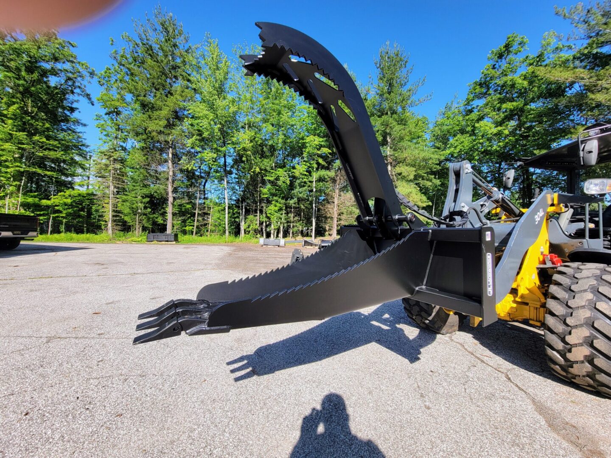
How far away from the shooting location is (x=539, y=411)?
177cm

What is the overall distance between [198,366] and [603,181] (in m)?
4.02

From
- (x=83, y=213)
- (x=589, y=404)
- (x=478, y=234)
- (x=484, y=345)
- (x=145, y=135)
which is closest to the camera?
(x=478, y=234)

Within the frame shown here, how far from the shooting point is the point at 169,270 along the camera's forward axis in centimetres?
711

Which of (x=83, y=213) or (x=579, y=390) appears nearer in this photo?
(x=579, y=390)

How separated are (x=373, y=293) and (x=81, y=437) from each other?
1.89 meters

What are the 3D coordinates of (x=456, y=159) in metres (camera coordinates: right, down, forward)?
(13.11, -6.01, 22.58)

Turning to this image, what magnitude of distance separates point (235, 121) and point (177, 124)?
479 centimetres

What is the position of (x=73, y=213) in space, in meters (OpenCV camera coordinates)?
(-21.70, -1.45, 24.38)

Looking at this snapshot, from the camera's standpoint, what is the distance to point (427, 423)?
5.47ft

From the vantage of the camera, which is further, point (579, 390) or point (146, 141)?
point (146, 141)

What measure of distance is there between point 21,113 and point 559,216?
29.4 meters

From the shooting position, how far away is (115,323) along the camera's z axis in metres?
3.27

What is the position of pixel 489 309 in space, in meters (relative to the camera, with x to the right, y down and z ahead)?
(1.06, 0.47, 1.51)

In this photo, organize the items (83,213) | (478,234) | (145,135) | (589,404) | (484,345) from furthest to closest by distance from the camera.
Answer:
(83,213) → (145,135) → (484,345) → (589,404) → (478,234)

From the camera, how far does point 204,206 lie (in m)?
26.7

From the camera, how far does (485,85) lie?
20.3m

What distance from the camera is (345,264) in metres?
2.28

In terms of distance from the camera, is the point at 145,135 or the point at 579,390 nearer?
the point at 579,390

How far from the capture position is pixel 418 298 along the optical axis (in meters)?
1.68

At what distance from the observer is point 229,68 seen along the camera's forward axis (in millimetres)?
21188

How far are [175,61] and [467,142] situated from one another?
25.1m

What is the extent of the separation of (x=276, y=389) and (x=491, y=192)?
287 centimetres
